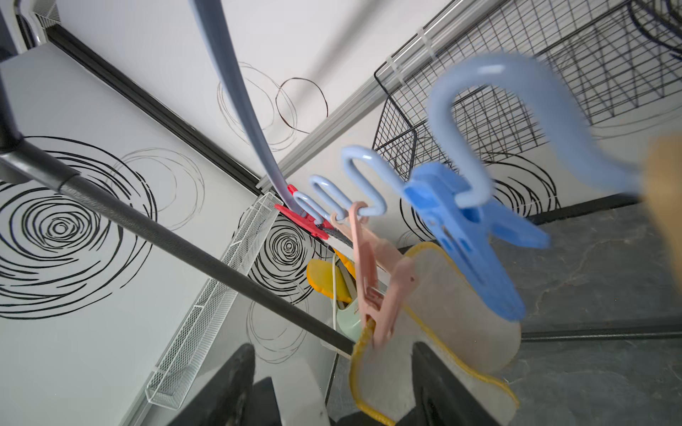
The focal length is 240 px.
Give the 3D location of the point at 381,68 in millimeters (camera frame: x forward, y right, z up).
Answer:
(367, 73, 207)

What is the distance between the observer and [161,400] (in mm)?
413

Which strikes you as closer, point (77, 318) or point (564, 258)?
point (564, 258)

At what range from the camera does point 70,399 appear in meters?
0.405

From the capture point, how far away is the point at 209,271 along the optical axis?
21.2 centimetres

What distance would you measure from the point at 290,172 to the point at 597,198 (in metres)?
0.648

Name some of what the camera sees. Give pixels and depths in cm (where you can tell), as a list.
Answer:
- orange-yellow insole (442, 313)
- pink peg (373, 291): 13.8 cm
- red peg (303, 221)

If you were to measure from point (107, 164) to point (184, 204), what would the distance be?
0.165 metres

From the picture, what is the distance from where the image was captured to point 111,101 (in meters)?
0.558

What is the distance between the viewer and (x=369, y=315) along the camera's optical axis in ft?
0.448

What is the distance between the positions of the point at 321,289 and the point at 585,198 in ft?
1.780

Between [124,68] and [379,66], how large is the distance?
596 millimetres

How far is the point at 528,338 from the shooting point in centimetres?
38.5

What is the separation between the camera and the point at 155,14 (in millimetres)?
435

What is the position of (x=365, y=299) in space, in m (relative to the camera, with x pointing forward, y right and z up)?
(0.137, 0.018, -0.047)

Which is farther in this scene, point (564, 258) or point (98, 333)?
point (98, 333)

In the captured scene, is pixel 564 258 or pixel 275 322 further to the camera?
pixel 275 322

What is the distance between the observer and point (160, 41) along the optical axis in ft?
1.553
